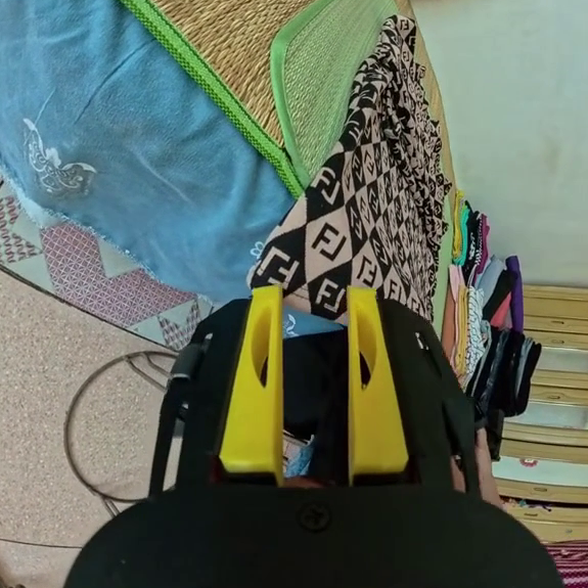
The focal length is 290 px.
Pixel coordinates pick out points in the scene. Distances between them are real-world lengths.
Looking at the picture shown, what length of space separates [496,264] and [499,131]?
34.04 inches

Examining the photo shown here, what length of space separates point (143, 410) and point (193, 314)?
31.4 cm

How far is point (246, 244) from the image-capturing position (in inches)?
10.28

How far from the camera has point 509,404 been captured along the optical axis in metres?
1.218

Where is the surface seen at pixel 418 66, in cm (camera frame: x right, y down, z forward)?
(30.3, -57.9, 55.7)

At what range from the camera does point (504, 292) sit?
151.5 centimetres

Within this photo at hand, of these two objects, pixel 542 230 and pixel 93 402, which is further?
pixel 542 230

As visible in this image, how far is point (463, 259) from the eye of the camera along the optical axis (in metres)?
1.247

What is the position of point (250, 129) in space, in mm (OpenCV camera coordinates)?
(-30, -106, 169)

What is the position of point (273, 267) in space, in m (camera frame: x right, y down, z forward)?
(-0.014, -0.019, 0.203)

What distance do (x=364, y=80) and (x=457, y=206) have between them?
1.290m

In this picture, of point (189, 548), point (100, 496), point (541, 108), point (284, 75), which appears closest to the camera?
point (189, 548)

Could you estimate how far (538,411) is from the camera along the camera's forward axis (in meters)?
1.486

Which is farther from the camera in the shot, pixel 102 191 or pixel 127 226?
pixel 127 226

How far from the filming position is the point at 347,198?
0.250 meters

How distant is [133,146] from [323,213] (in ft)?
0.498

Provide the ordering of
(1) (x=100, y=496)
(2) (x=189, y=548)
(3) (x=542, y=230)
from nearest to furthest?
(2) (x=189, y=548) → (1) (x=100, y=496) → (3) (x=542, y=230)

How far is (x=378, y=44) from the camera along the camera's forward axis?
15.28 inches

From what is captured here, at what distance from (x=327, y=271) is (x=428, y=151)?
0.595 m

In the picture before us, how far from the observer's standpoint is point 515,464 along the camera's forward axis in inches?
56.01

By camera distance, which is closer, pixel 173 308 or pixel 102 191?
pixel 102 191

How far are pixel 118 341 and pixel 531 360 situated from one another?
6.200ft

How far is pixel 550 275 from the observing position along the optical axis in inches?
64.65
